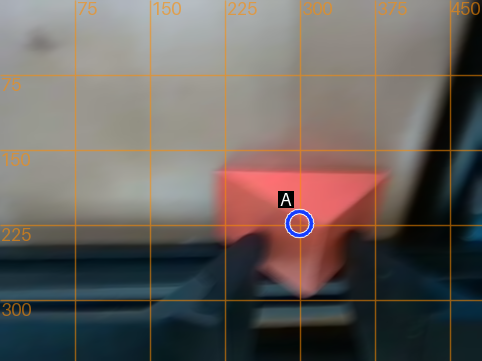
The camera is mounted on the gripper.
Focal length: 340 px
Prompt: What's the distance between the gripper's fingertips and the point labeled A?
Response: 1.5 centimeters

